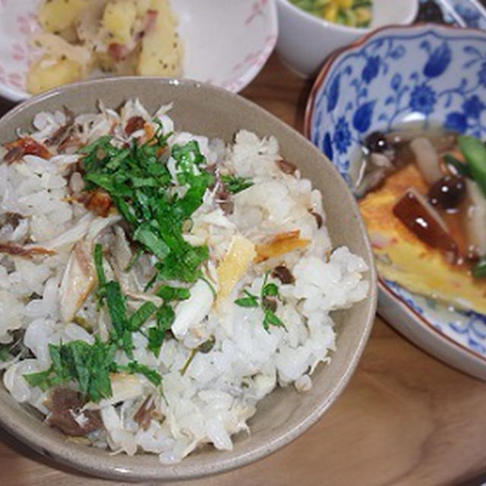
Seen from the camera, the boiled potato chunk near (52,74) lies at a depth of 0.510 m.
